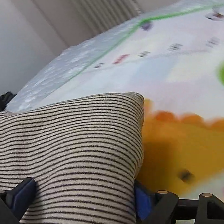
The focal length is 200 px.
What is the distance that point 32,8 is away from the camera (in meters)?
1.720

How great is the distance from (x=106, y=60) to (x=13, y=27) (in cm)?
139.5

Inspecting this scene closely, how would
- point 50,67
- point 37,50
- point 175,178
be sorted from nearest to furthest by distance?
point 175,178, point 50,67, point 37,50

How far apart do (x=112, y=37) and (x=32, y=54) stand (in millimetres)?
1027

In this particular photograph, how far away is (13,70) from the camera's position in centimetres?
155.4

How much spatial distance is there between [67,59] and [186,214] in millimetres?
1214

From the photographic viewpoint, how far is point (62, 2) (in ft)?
6.553

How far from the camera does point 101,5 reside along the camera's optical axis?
193.4 cm

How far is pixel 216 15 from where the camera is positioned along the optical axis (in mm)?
454

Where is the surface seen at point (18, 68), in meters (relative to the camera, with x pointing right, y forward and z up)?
(-0.787, 1.584, 0.388)

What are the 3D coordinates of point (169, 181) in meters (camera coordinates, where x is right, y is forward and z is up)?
(0.058, 0.183, -0.065)

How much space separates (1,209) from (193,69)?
332 millimetres

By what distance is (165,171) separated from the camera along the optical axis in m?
0.195

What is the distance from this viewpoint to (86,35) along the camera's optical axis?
7.102 ft

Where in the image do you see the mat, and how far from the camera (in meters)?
(213, 140), 0.189 meters

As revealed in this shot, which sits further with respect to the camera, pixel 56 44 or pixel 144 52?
pixel 56 44

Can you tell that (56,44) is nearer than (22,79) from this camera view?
No

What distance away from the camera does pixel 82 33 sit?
6.988ft
